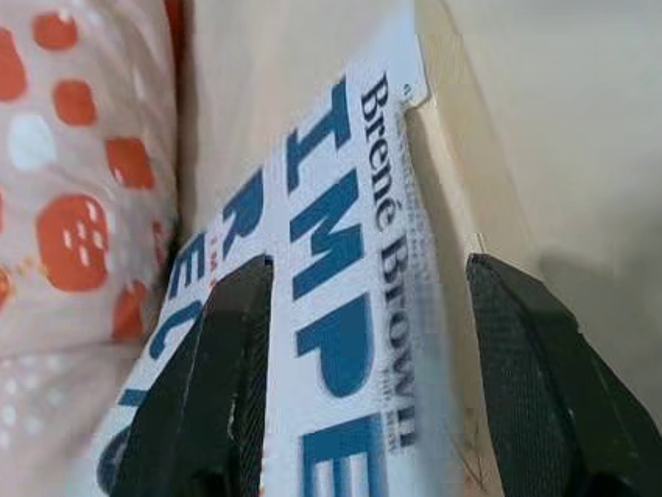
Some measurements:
- the spot at pixel (39,382) / the cover located at (346,348) distance: 20.3 cm
- the cover located at (346,348) z distance from camera: 14.8 cm
- the spot at pixel (217,151) depth (from camera): 31.9 cm
- proximity winner the spot at pixel (644,172) vs the spot at pixel (408,265): the spot at pixel (644,172)
- measured depth of the spot at pixel (39,382): 29.2 cm
- the spot at pixel (348,485) depth: 13.5 cm
- more remote of the spot at pixel (360,376) and the spot at pixel (622,489): the spot at pixel (360,376)
